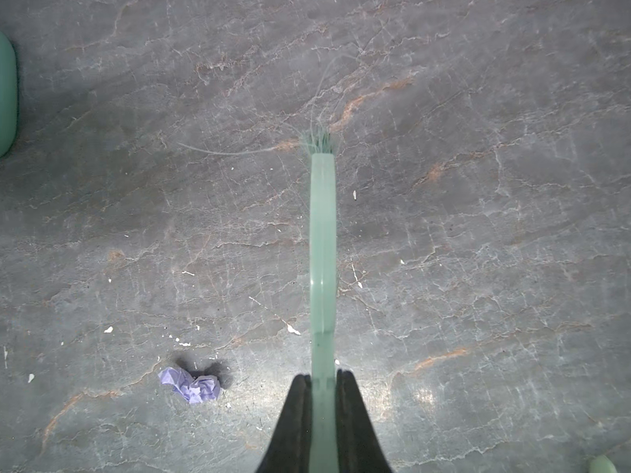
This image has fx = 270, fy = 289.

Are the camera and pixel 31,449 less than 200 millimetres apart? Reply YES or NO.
NO.
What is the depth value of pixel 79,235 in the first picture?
334 millimetres.
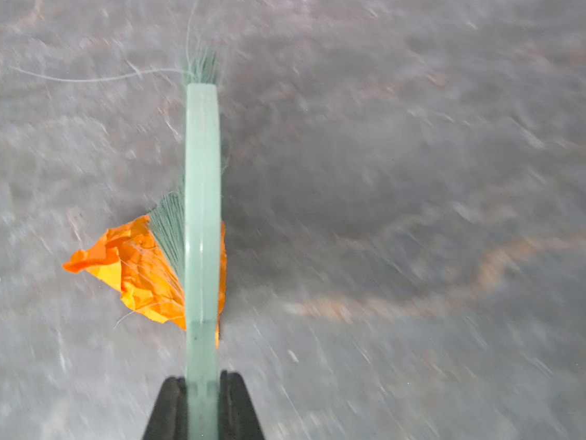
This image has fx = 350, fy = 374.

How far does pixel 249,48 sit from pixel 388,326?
168 millimetres.
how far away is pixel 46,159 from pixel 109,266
97 millimetres.
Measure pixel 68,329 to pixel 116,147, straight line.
107 millimetres.
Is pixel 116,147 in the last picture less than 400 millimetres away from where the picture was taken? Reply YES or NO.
YES.
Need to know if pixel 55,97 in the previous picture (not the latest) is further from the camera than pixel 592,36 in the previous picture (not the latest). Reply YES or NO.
YES.
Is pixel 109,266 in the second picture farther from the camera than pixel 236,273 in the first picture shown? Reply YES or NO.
NO.
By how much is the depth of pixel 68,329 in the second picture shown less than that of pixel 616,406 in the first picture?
48 millimetres.
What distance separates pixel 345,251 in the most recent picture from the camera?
201 millimetres.
